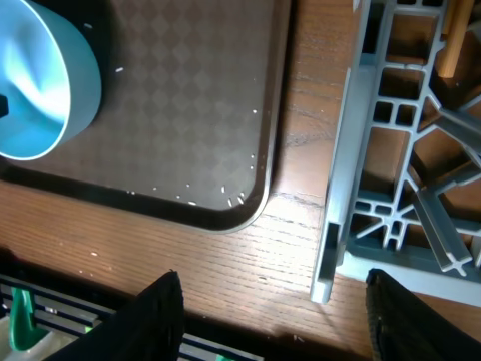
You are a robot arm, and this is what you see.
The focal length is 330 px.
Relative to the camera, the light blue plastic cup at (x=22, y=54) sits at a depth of 266 mm.
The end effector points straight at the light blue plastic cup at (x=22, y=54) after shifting 204 mm left and 54 mm up.
